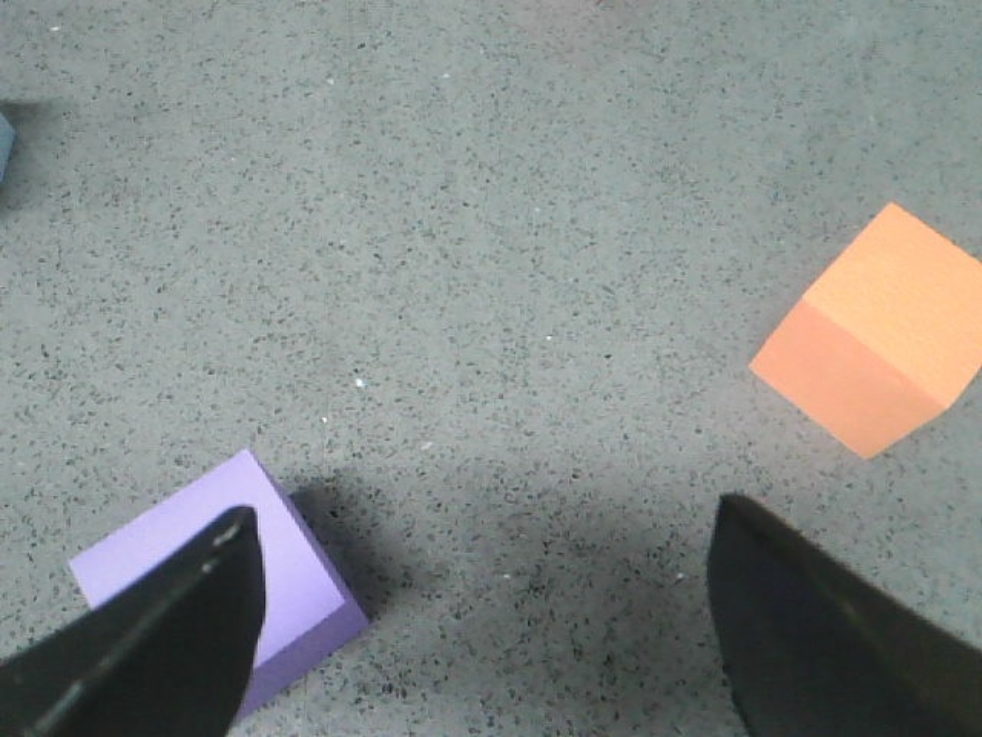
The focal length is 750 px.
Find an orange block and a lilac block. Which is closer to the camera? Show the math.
Orange block: at (875, 353), depth ≈ 26.4 cm
Lilac block: at (315, 614), depth ≈ 22.4 cm
Depths: 22.4 < 26.4
Closer to the camera: lilac block
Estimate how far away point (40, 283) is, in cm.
33.6
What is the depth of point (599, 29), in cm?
40.9
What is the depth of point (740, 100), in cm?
39.0
